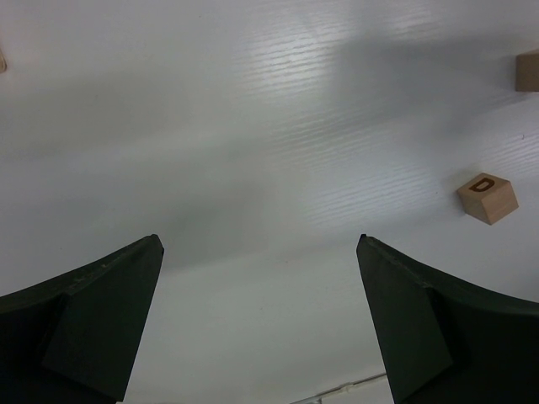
Q: lateral offset of the loose cube from the end effector's fingertips.
1. right by 19 centimetres
2. left by 19 centimetres

1. right by 19 centimetres

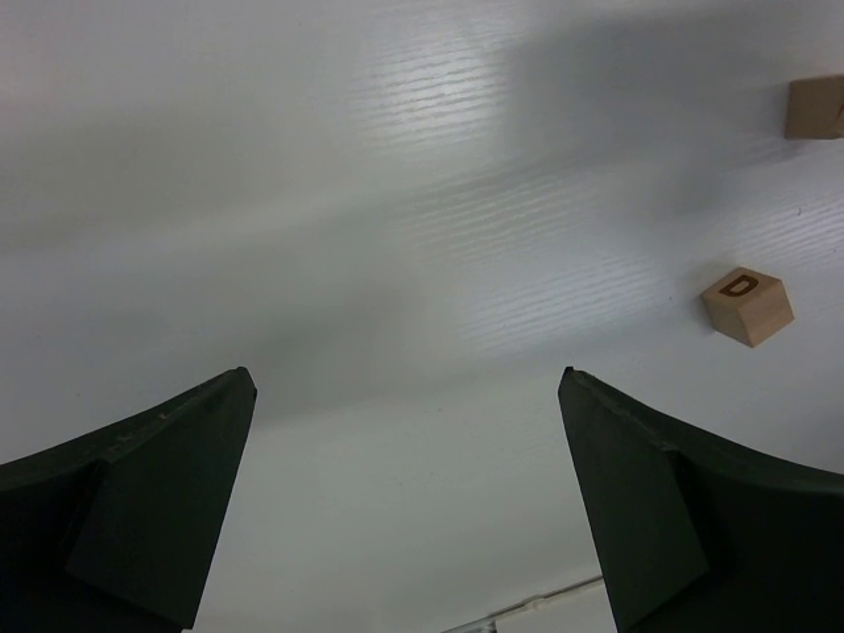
Q: lateral offset of the tower from the end effector's fingertips.
1. left by 21 centimetres
2. right by 21 centimetres

2. right by 21 centimetres

